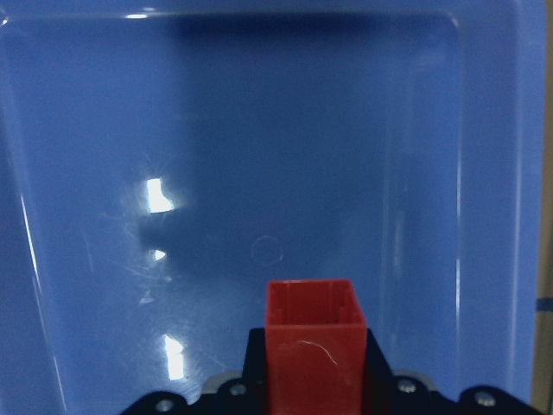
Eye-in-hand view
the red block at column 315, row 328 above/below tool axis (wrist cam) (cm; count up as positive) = 2.8
